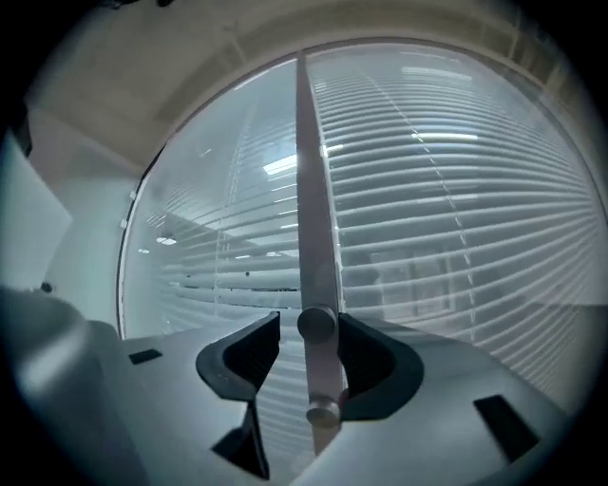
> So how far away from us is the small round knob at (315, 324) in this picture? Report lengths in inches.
around 4.0 inches
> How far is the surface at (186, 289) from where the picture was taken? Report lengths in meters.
around 0.230 meters
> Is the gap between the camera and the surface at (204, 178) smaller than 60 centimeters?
yep
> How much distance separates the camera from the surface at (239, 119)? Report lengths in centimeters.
around 32.0 centimeters
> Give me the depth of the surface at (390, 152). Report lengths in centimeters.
around 15.1 centimeters
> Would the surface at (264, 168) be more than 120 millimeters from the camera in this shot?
yep
